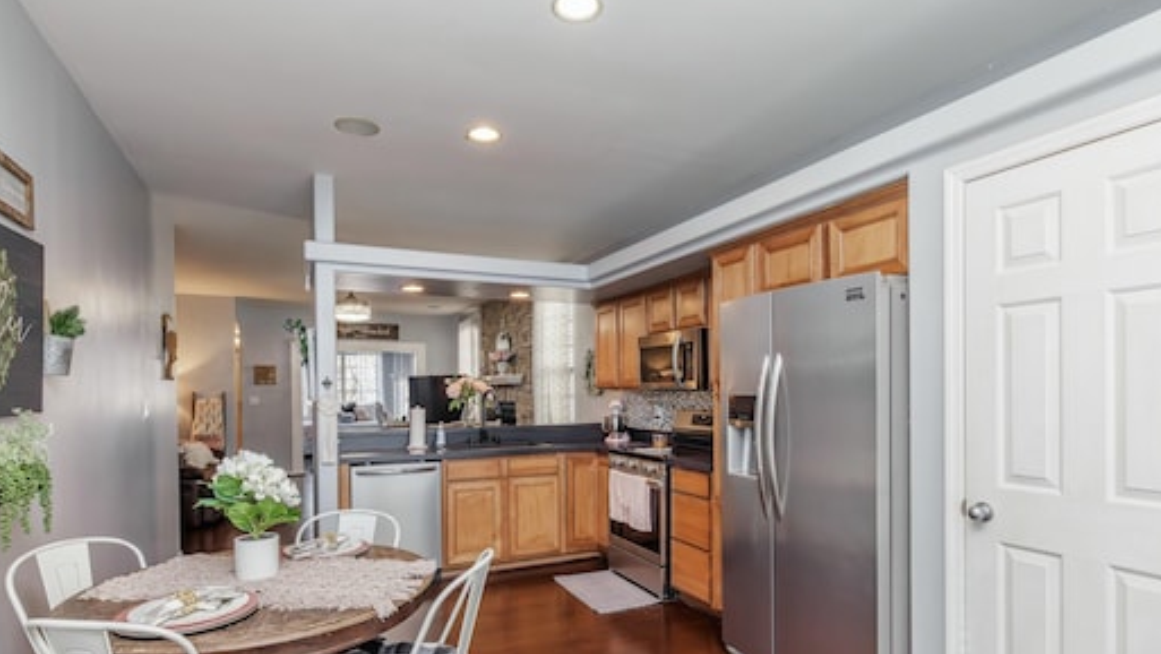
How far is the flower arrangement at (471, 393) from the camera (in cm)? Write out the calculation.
Edge pixels: (445, 391), (492, 391)
Physical size ≈ 37.6 cm
Apparent size = 492 - 445 = 47 px
Focal length ≈ 650 px
Distance from the camera = focal length × physical size / apparent size = 650 × 37.6 / 47 = 520.0 cm
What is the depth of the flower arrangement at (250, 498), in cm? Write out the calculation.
Edge pixels: (216, 466), (299, 520)
Physical size ≈ 31.8 cm
Apparent size = √((299 - 216)² + (520 - 466)²) = 99 px
Distance from the camera = focal length × physical size / apparent size = 650 × 31.8 / 99 = 208.8 cm
